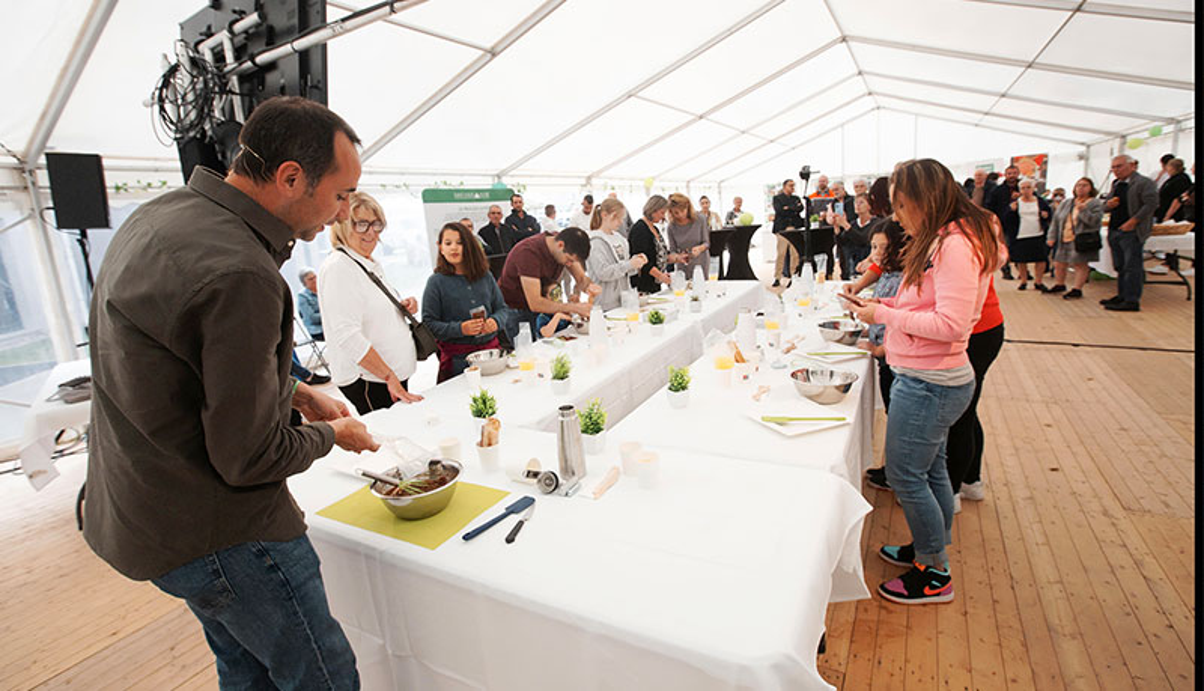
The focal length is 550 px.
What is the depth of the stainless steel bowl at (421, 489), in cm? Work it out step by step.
Opposite edges: (375, 496), (461, 465)
Actual size across the line of sight ≈ 22.4 cm
Apparent size = sqrt((461 - 375)^2 + (496 - 465)^2) = 91 px
Distance = focal length * actual size / apparent size = 550 * 22.4 / 91 = 135.4 cm
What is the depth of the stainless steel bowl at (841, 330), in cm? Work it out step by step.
Opposite edges: (817, 325), (862, 335)
Actual size across the line of sight ≈ 23.7 cm
Apparent size = sqrt((862 - 817)^2 + (335 - 325)^2) = 46 px
Distance = focal length * actual size / apparent size = 550 * 23.7 / 46 = 283.4 cm
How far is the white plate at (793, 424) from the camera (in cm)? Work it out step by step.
Opposite edges: (750, 419), (850, 422)
Actual size across the line of sight ≈ 32.4 cm
Apparent size = sqrt((850 - 750)^2 + (422 - 419)^2) = 100 px
Distance = focal length * actual size / apparent size = 550 * 32.4 / 100 = 178.2 cm
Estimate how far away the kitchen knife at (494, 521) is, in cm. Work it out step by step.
Opposite edges: (462, 541), (534, 497)
Actual size across the line of sight ≈ 20.8 cm
Apparent size = sqrt((534 - 462)^2 + (541 - 497)^2) = 84 px
Distance = focal length * actual size / apparent size = 550 * 20.8 / 84 = 136.2 cm
